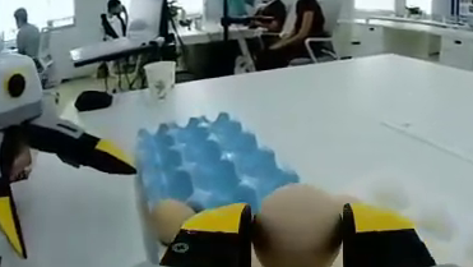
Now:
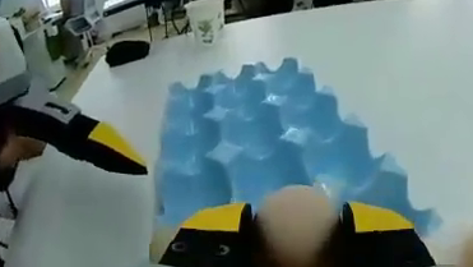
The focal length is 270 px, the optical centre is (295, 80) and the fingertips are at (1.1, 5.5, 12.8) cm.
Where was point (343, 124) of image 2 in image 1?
[281, 172]
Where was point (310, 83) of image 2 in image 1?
[253, 142]
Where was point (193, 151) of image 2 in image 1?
[162, 179]
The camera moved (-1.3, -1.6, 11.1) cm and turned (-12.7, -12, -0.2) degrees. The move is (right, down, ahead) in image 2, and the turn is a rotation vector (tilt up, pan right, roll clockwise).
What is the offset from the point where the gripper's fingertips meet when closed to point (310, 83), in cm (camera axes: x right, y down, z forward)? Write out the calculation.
In image 1: (253, 142)
Lens distortion: too large to triangulate
Depth ≈ 25.7 cm
Right of the camera = (x - centre x) * depth / focal length = (310 - 295) * 25.7 / 270 = 1.4 cm
Down from the camera = (y - centre y) * depth / focal length = (83 - 80) * 25.7 / 270 = 0.3 cm
Offset = (right, down, depth) - fingertips = (1.4, 0.3, 25.7) - (1.1, 5.5, 12.8) = (0.3, -5.2, 12.9) cm
Is that point where the fingertips would close? no
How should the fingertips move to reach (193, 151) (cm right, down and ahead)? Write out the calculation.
In image 1: (162, 179)
Lens distortion: too large to triangulate
Depth ≈ 18.4 cm
Right of the camera ≈ -7.6 cm
Down from the camera ≈ 5.2 cm
Offset = (right, down, depth) - fingertips = (-7.6, 5.2, 18.4) - (1.1, 5.5, 12.8) = (-8.7, -0.3, 5.6) cm
Is that point where the fingertips would close? no
